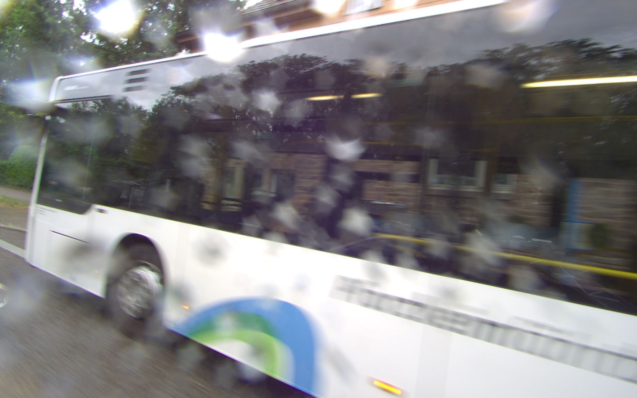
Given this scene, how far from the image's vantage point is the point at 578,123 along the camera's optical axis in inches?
88.2

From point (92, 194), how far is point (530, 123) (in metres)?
4.03

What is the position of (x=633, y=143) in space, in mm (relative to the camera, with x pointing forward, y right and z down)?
(3008, 2880, -568)

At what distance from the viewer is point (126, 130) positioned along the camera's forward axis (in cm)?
369

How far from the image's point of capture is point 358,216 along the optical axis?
274cm

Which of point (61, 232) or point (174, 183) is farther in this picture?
point (61, 232)

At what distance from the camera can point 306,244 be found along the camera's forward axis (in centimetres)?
466

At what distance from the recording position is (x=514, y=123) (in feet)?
7.90

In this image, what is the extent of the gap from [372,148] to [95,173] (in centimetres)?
322

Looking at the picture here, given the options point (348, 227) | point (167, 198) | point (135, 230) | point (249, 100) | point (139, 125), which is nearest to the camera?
point (348, 227)

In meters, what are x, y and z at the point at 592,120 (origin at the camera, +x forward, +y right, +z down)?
(2.19, 1.82, -0.56)

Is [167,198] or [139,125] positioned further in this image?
[139,125]

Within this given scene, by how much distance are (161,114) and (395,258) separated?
3300 mm

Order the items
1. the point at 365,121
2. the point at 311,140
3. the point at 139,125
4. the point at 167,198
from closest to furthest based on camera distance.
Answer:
1. the point at 365,121
2. the point at 167,198
3. the point at 139,125
4. the point at 311,140

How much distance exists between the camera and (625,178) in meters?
3.29

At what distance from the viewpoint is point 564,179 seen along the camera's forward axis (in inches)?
138

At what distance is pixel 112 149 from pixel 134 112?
495 mm

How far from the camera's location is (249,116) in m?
4.84

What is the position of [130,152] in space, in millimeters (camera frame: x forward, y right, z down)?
(3802, -2205, -621)

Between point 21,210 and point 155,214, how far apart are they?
37.3ft

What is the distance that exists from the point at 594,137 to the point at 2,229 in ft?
38.8

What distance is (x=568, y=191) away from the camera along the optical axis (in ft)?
11.6

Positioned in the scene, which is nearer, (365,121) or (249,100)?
(365,121)
